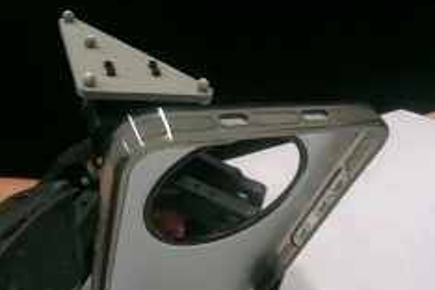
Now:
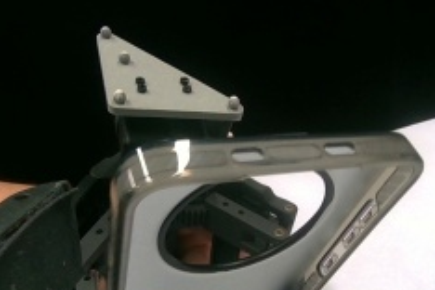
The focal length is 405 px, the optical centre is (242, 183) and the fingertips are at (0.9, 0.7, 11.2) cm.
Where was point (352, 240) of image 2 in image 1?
[323, 209]
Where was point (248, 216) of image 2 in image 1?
[219, 197]
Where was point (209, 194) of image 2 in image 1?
[183, 174]
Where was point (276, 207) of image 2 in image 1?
[245, 187]
